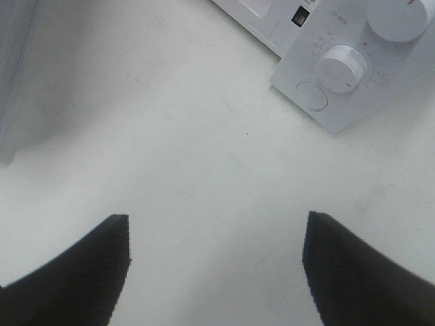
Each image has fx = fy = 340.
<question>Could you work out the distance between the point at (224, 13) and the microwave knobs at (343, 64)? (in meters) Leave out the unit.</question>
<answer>0.198</answer>
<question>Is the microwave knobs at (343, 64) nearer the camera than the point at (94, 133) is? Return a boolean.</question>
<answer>True</answer>
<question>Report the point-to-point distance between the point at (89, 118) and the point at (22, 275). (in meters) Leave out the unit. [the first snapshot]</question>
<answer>0.159</answer>
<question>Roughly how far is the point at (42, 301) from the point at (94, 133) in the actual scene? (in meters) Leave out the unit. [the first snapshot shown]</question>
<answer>0.304</answer>
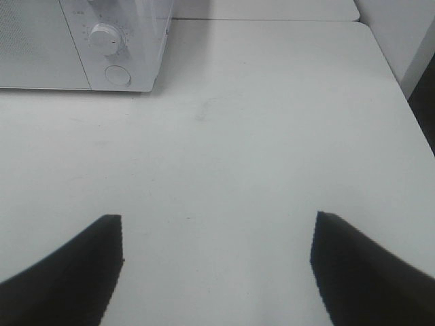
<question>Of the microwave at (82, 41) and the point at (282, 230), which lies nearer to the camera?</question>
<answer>point at (282, 230)</answer>
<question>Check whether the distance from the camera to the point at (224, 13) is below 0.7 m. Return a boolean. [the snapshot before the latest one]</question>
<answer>True</answer>
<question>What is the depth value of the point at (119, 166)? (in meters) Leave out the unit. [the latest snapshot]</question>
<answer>0.447</answer>
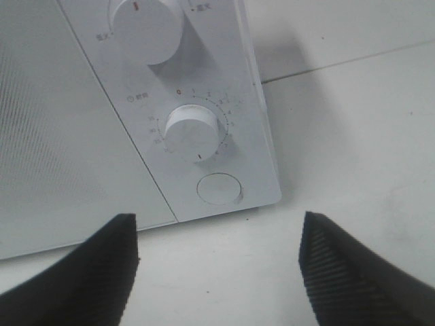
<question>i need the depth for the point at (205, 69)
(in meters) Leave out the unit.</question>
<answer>0.213</answer>
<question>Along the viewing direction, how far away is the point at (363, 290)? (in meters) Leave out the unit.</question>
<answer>0.079</answer>
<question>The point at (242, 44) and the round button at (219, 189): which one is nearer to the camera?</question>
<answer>point at (242, 44)</answer>
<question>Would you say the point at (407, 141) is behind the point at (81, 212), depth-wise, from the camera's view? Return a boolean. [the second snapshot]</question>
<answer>True</answer>
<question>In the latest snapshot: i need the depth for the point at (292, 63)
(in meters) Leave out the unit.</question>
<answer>0.531</answer>
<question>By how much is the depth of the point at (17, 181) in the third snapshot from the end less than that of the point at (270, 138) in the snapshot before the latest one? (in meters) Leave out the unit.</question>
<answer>0.150</answer>
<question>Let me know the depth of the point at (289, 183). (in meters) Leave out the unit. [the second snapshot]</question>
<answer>0.429</answer>
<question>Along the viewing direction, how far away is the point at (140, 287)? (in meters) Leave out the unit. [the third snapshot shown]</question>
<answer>0.281</answer>
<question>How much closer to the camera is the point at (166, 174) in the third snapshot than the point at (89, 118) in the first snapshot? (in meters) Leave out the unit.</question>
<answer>0.088</answer>
